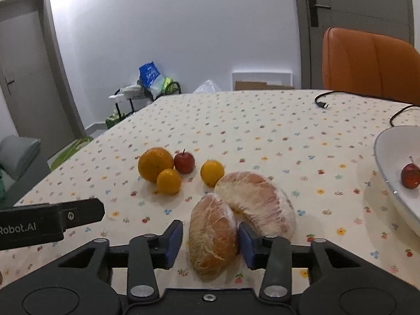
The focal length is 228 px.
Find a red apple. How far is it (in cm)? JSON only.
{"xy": [184, 162], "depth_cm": 24.6}
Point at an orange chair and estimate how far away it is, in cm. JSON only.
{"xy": [380, 65], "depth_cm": 46.8}
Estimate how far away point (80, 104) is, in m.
2.357
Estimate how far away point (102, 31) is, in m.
1.768
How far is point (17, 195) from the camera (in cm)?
104.3
